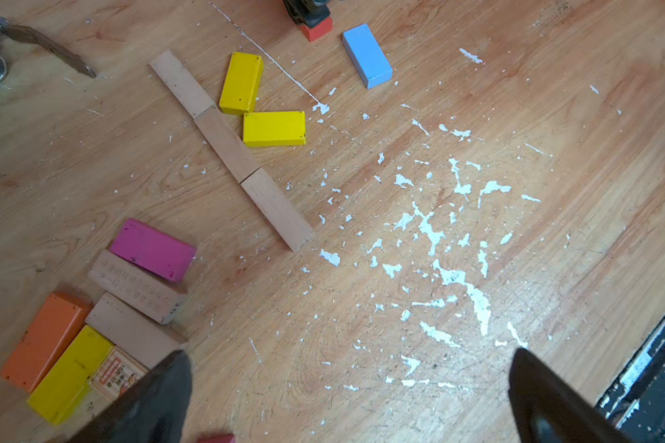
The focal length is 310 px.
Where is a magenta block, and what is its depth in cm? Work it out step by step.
Pixel: (144, 246)
Edges: (119, 233), (187, 267)
Span in the image = sqrt((187 - 119)^2 + (267 - 233)^2) = 76 px
Actual span ≈ 6.4 cm
Depth = focal length * actual span / span in the image = 310 * 6.4 / 76 = 26.1 cm
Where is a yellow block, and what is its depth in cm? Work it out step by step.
Pixel: (62, 388)
Edges: (55, 363), (88, 389)
Span in the image = sqrt((88 - 55)^2 + (389 - 363)^2) = 42 px
Actual span ≈ 3.2 cm
Depth = focal length * actual span / span in the image = 310 * 3.2 / 42 = 23.6 cm
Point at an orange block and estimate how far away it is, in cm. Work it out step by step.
Pixel: (60, 320)
Edges: (27, 328), (63, 351)
Span in the image = sqrt((63 - 27)^2 + (351 - 328)^2) = 43 px
Actual span ≈ 3.2 cm
Depth = focal length * actual span / span in the image = 310 * 3.2 / 43 = 23.1 cm
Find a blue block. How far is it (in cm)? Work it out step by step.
Pixel: (365, 52)
Edges: (352, 28), (382, 83)
Span in the image = sqrt((382 - 352)^2 + (83 - 28)^2) = 63 px
Actual span ≈ 6.4 cm
Depth = focal length * actual span / span in the image = 310 * 6.4 / 63 = 31.5 cm
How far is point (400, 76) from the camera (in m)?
0.336
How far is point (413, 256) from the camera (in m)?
0.286
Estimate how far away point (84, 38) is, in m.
0.326
